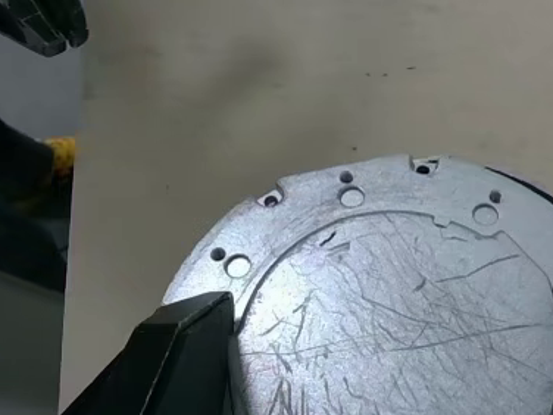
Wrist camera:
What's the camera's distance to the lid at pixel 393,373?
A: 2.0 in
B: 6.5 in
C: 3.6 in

C

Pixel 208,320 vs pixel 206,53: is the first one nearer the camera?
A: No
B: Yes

B

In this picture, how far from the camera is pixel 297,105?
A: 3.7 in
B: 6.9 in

B

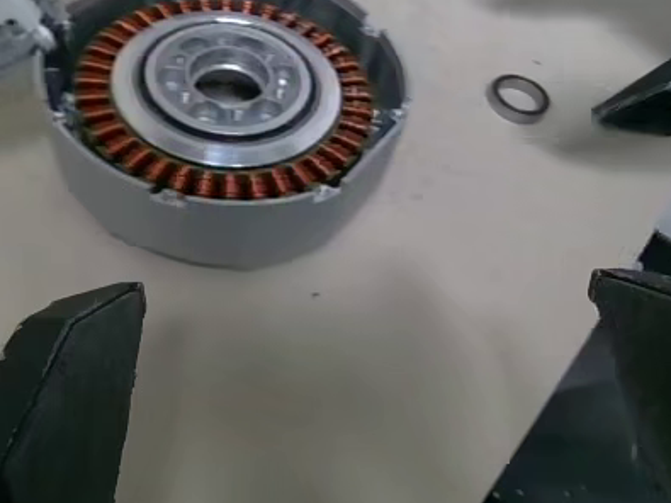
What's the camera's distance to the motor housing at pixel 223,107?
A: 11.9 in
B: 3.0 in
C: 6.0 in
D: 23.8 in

C

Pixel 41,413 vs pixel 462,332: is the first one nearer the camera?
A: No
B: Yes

B

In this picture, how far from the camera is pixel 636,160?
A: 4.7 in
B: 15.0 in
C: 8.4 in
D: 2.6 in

C

